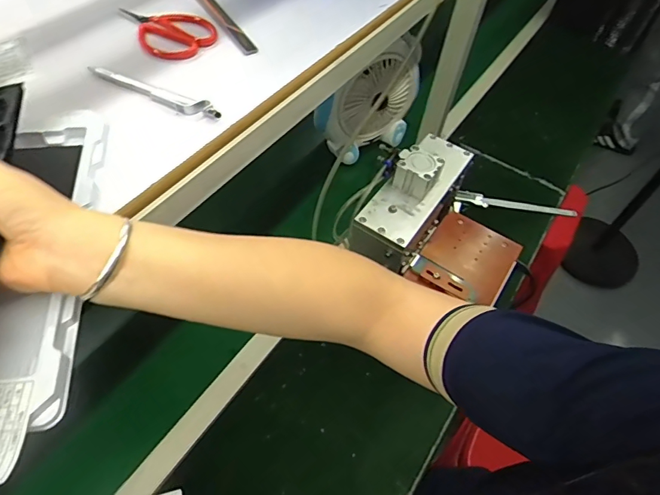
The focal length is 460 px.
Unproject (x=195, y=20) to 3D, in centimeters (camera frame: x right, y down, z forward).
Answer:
(-15.2, -25.7, 51.5)

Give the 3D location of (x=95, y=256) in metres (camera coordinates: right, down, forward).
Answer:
(-0.141, 0.005, 0.274)

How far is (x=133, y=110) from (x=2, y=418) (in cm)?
29.8

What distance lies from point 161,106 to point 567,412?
0.424 meters

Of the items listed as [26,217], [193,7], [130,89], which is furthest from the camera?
[193,7]

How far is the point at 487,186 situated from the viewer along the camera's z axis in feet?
3.385

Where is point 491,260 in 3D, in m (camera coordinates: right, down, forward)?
(0.269, 0.021, 0.761)

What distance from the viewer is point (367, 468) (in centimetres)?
66.9

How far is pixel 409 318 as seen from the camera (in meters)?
0.344

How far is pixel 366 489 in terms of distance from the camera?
657mm

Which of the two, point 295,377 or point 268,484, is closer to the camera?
point 268,484

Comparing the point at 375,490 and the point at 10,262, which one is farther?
the point at 375,490

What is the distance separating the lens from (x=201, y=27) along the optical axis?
20.26 inches

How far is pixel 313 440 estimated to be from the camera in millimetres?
683

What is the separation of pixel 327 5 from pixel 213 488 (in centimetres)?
68.0

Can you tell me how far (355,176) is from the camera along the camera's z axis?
3.357ft

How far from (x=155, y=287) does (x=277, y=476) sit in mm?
475

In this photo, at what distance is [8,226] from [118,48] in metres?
0.316

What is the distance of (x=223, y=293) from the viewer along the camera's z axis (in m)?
0.306

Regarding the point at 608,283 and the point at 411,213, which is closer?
the point at 411,213

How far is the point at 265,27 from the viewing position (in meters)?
0.691

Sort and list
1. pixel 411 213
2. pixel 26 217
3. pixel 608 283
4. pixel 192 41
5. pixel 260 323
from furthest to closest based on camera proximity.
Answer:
pixel 608 283, pixel 411 213, pixel 192 41, pixel 260 323, pixel 26 217

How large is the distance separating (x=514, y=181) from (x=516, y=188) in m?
0.016
